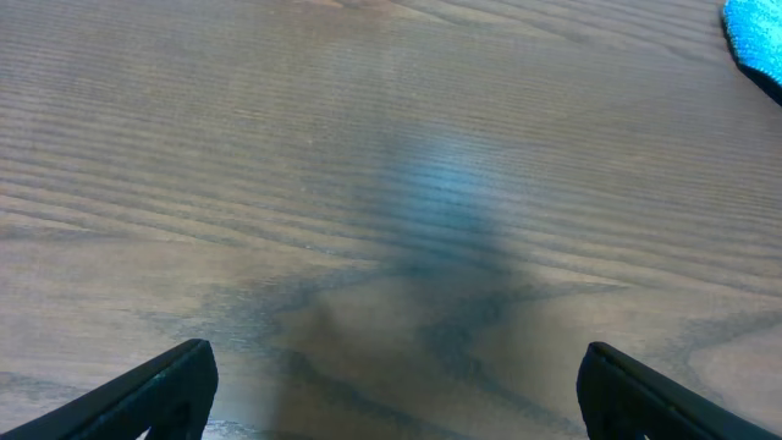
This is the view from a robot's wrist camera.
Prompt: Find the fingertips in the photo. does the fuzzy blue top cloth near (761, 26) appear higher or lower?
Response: higher

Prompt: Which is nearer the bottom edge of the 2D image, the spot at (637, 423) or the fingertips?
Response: the spot at (637, 423)

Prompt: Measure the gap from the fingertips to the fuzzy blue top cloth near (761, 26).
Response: around 15.2 inches

